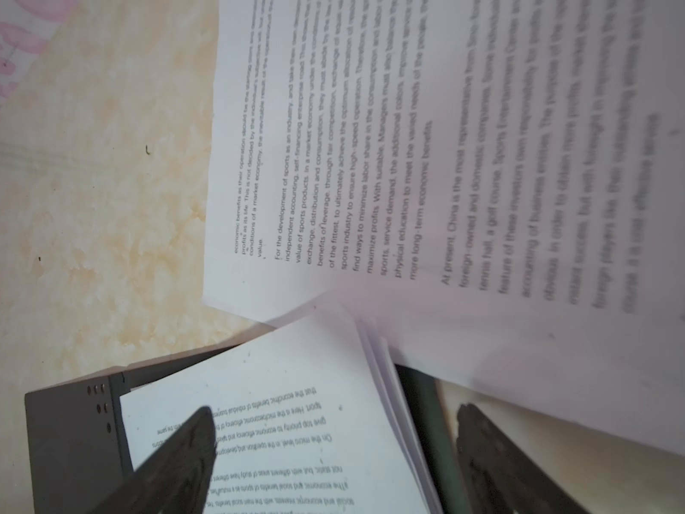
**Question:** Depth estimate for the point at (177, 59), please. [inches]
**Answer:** 7.6 inches

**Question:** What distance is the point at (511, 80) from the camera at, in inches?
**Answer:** 4.0 inches

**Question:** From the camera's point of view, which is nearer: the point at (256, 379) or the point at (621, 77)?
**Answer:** The point at (621, 77)

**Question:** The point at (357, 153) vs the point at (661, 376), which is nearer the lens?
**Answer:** The point at (661, 376)

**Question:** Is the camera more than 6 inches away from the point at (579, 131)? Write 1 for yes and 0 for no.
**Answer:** 0

